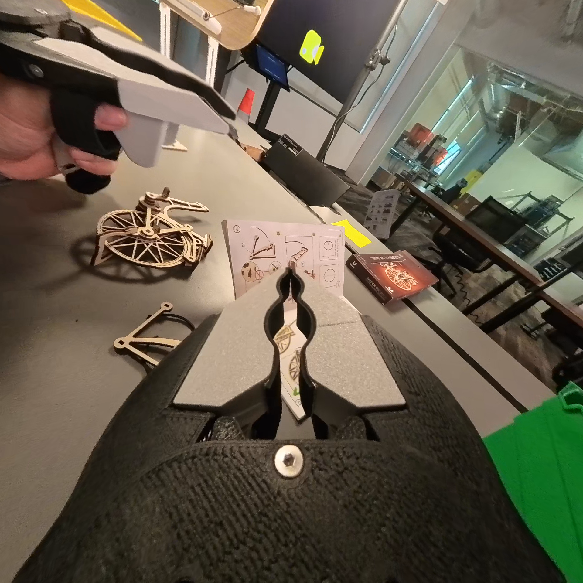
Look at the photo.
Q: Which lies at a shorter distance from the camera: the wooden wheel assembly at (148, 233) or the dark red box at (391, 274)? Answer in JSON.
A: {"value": "wooden wheel assembly"}
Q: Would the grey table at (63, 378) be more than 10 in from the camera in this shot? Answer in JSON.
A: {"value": false}
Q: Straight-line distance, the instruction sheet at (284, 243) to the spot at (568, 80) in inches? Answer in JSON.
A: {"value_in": 210}
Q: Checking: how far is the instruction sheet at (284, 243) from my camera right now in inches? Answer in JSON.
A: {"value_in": 9}
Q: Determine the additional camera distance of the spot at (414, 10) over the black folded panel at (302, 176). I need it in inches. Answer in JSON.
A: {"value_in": 114}
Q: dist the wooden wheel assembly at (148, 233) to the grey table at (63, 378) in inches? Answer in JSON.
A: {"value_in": 5}
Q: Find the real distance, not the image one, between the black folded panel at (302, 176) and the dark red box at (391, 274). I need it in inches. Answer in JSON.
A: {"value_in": 14}
